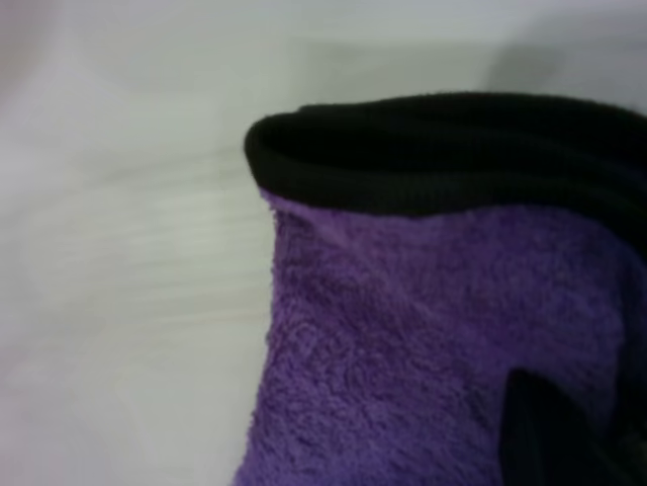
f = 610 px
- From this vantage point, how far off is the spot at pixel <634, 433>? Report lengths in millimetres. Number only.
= 109
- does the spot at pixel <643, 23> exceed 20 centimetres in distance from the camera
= no
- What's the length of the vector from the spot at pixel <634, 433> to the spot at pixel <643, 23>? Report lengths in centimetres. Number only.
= 7.9
